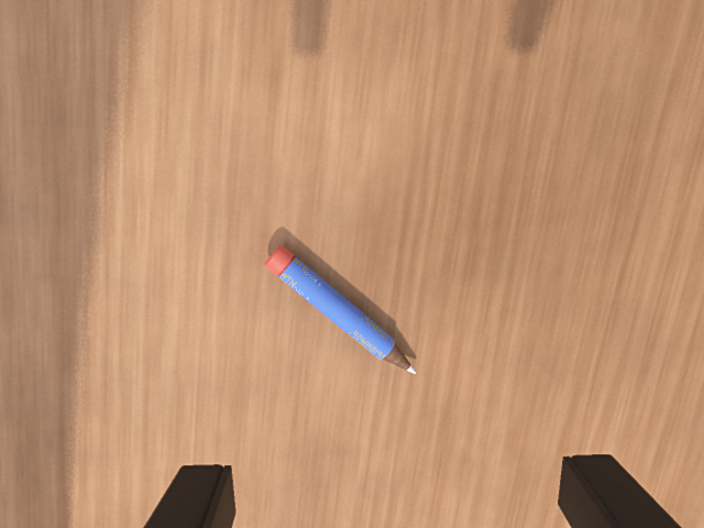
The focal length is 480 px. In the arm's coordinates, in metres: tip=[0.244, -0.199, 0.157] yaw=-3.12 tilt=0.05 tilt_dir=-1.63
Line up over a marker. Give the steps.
Marker: pixel (336, 307)
Going straight down, the gripper lands at: (367, 308)
Offset right in the picture ≈ -0.014 m
Offset up in the picture ≈ 0.004 m
Picture right, in the arm's axes = (cos(yaw), sin(yaw)) = (cos(-3.12), sin(-3.12)) = (-1.000, -0.022)
Picture up, in the arm's axes = (-sin(yaw), cos(yaw)) = (0.022, -1.000)
Move = offset right × picture right + offset up × picture up = -0.014 × (-1.000, -0.022) + 0.004 × (0.022, -1.000) = (0.014, -0.004) m
Goal = tip + move = (0.244, -0.199) + (0.014, -0.004) = (0.258, -0.203) m
Length of the move = √(0.014² + (-0.004)²) = 0.015 m
Already lined up (within 0.02 m)? 0.015 < 0.02, so yes
